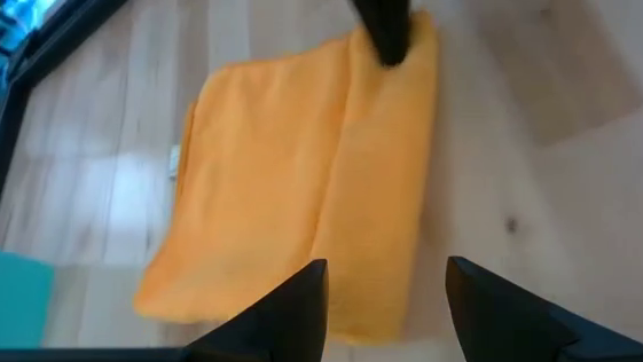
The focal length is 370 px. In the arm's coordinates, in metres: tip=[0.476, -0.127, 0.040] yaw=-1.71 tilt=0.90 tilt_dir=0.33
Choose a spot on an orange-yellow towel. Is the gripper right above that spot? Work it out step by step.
Orange-yellow towel: pixel (305, 155)
Where the gripper would land: (433, 300)
Error right in the picture ≈ -0.058 m
Error up in the picture ≈ 0.079 m
Picture right, in the arm's axes = (cos(yaw), sin(yaw)) = (cos(-1.71), sin(-1.71)) = (-0.139, -0.990)
Picture up, in the arm's axes = (-sin(yaw), cos(yaw)) = (0.990, -0.139)
Move = error right * picture right + error up * picture up = -0.058 * (-0.139, -0.990) + 0.079 * (0.990, -0.139) = (0.086, 0.046) m
Target = tip + move = (0.476, -0.127) + (0.086, 0.046) = (0.562, -0.081) m
Distance to move = sqrt(0.086^2 + 0.046^2) = 0.098 m
Lined up (within 0.02 m)? 0.098 >= 0.02, so no
